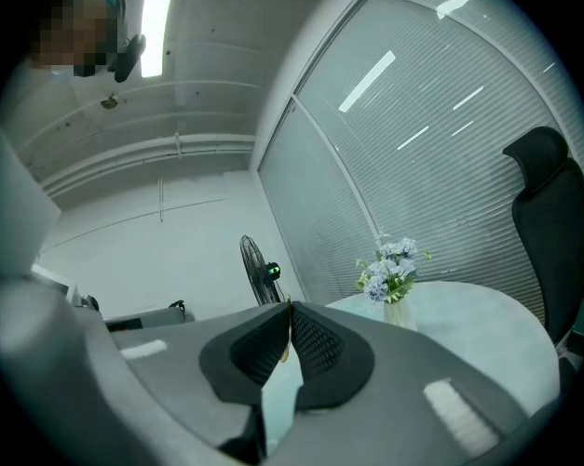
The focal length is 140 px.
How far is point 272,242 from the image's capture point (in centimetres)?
176.7

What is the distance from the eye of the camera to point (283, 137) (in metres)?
1.22

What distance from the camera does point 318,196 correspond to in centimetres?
106.2

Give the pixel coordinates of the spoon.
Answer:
[289,330]

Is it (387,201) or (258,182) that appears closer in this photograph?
(387,201)

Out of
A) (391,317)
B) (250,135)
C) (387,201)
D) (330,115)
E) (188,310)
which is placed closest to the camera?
(391,317)

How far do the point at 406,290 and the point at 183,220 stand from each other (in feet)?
6.58

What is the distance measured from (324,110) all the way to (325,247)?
103.4 centimetres

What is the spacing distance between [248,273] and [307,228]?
29.65 inches

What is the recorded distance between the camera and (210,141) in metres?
1.47

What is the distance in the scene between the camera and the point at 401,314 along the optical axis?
207 mm

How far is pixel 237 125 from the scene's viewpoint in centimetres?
196.6

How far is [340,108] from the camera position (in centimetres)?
68.3

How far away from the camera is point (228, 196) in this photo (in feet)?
5.91

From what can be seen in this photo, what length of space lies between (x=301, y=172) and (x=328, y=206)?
0.40 m

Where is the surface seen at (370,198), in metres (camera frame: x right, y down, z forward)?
(0.442, -0.194, 0.727)

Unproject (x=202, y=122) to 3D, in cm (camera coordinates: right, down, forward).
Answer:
(-144.6, -179.1, 169.2)

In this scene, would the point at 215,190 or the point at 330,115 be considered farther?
the point at 215,190
